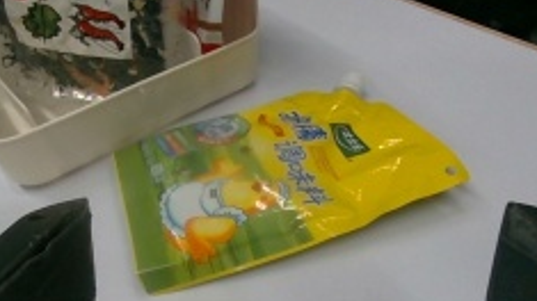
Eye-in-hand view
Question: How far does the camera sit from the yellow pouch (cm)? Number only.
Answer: 30.9

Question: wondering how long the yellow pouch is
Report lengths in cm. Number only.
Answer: 20.0

